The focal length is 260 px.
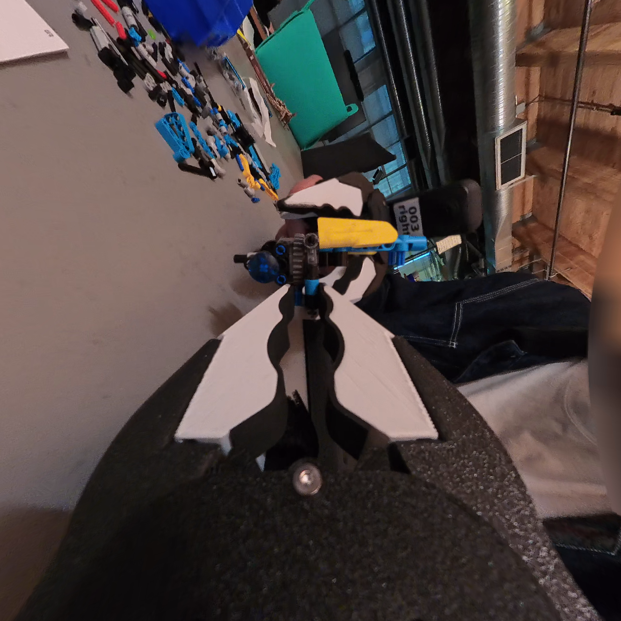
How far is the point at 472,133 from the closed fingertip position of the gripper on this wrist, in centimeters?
533.9

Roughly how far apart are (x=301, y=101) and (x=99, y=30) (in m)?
1.194

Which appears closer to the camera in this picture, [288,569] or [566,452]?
[288,569]

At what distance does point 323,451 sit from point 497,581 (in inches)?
8.19

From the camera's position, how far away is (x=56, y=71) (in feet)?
0.483

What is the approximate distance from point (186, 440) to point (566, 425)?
1.307ft

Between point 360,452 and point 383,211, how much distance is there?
0.245 metres

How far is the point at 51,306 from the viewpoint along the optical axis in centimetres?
10.2

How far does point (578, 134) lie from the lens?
2.968 meters

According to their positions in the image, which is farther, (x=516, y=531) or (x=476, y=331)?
(x=476, y=331)

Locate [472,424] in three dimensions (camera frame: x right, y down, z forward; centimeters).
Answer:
(4.1, 2.9, 6.6)

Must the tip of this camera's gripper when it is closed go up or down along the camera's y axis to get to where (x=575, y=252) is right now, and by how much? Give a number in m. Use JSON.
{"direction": "up", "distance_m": 0.787}

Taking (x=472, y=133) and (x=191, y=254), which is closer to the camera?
(x=191, y=254)

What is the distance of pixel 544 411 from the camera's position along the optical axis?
302mm

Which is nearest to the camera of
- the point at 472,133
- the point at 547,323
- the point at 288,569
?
the point at 288,569

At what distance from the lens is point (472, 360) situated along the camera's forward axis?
0.364 metres

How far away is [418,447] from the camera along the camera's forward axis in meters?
0.061

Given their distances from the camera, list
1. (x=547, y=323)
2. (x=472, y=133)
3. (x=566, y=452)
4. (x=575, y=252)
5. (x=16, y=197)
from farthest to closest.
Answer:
(x=472, y=133) → (x=575, y=252) → (x=547, y=323) → (x=566, y=452) → (x=16, y=197)

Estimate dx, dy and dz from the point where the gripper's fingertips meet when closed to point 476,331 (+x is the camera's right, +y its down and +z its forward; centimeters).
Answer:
(24.6, 4.6, 23.2)

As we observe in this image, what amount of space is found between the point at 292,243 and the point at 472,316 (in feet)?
1.208

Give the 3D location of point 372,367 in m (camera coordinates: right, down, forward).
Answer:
(0.020, 0.018, 0.082)

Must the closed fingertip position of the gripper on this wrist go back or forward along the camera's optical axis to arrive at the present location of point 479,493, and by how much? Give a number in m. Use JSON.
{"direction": "back", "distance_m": 0.100}

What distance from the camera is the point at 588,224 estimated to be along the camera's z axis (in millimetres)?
3237

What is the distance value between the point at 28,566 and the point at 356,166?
110.2 centimetres

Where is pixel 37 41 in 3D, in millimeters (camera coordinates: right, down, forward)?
(-146, -144, 139)

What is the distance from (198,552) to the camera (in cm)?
4.2

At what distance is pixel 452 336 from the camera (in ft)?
1.295
